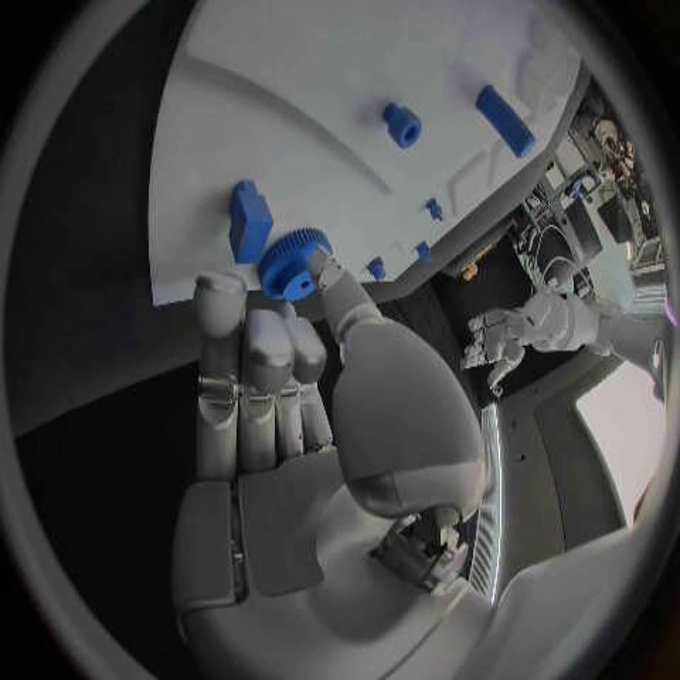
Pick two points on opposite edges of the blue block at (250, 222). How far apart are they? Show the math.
Actual span ≈ 3.2 cm
Opposite edges: (249, 180), (252, 263)
Apparent span = √((252 - 249)² + (263 - 180)²) = 83 px
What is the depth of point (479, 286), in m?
2.23
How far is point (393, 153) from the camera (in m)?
0.10
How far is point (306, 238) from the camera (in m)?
0.12
